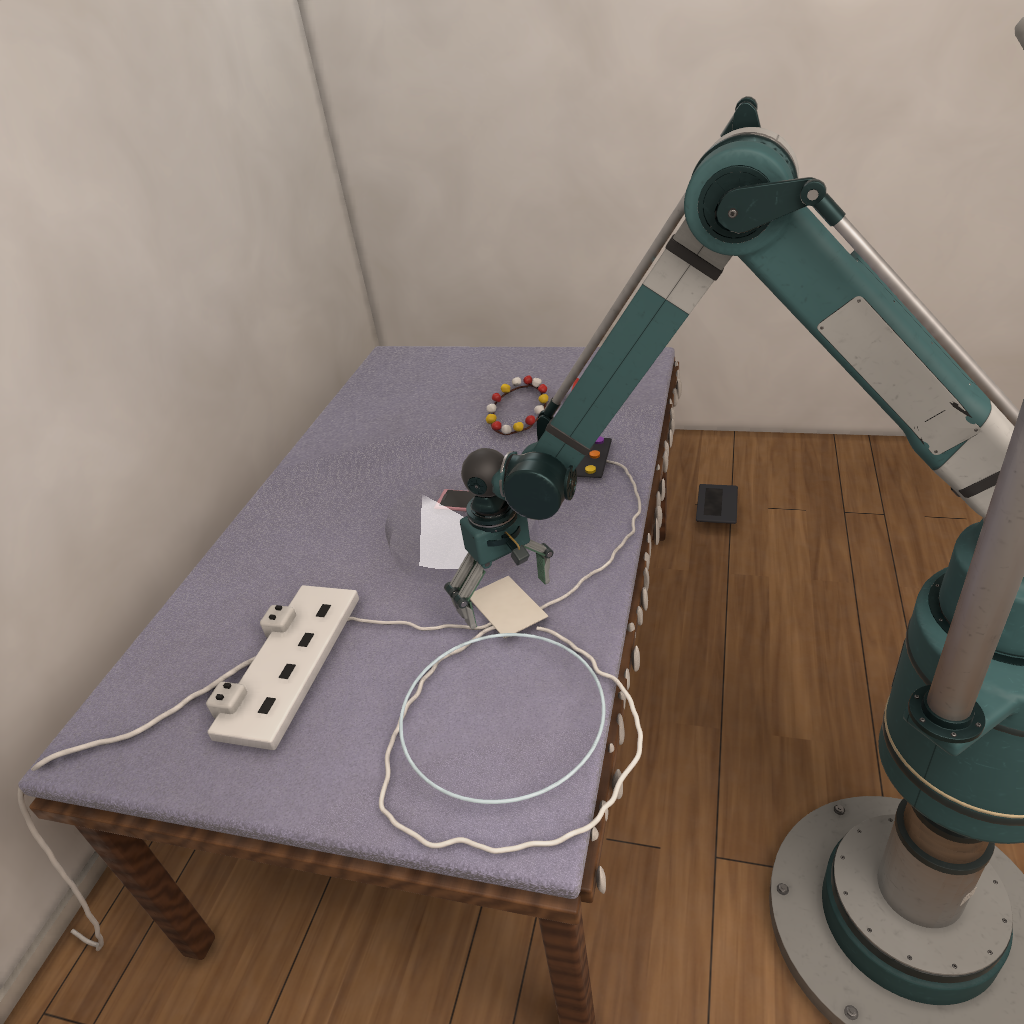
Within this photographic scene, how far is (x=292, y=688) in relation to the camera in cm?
142.1

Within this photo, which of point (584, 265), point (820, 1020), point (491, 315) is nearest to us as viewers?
point (820, 1020)

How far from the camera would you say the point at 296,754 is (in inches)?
52.67

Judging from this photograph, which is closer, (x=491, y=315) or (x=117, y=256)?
(x=117, y=256)

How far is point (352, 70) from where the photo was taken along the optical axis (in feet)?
9.018

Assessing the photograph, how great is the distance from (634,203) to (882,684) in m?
1.810

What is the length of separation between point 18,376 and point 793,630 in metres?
2.150

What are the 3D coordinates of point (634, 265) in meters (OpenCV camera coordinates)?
(0.463, -0.931, 2.936)

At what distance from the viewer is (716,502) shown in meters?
2.814

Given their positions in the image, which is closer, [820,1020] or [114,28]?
[820,1020]

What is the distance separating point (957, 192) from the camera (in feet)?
8.308

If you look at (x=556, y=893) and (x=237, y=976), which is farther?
(x=237, y=976)

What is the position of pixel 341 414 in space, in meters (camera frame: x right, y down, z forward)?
(-0.499, -0.286, 2.278)

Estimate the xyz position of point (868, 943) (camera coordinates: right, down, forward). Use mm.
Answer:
(699, 846, 1525)

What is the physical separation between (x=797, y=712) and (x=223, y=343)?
1.991 meters

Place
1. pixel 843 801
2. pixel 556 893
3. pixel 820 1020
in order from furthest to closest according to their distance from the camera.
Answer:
1. pixel 843 801
2. pixel 820 1020
3. pixel 556 893

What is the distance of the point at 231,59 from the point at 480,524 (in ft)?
6.124

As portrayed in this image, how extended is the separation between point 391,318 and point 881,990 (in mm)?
2813

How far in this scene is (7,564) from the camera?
1697 millimetres

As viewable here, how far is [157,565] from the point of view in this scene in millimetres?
2152

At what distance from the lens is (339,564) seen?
1.732 metres

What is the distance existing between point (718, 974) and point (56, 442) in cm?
188.4

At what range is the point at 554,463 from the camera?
1.258 metres
